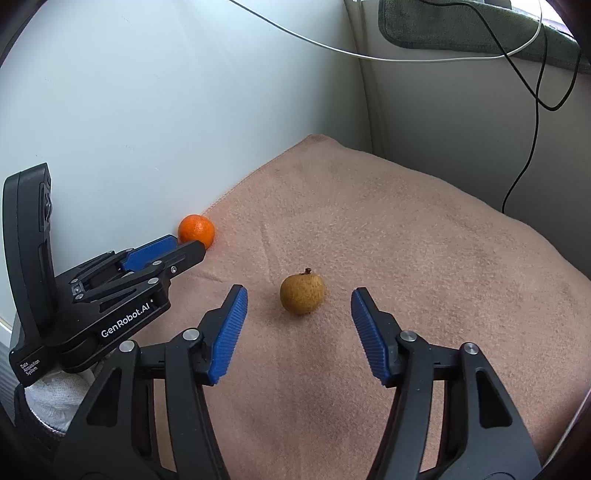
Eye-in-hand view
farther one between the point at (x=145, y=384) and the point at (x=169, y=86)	The point at (x=169, y=86)
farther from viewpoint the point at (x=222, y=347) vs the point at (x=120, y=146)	The point at (x=120, y=146)
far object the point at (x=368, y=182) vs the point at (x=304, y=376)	The point at (x=368, y=182)
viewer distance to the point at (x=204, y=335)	7cm
